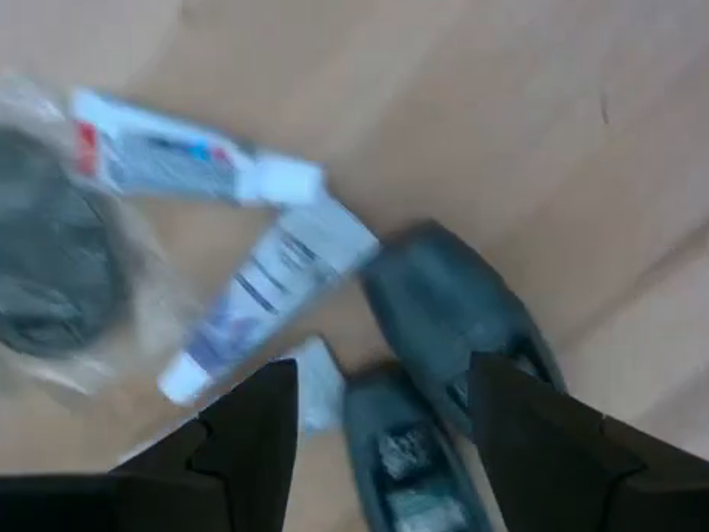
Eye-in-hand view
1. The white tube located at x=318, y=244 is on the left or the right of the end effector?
Left.
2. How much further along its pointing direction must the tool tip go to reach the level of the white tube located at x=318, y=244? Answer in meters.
About 0.081 meters.
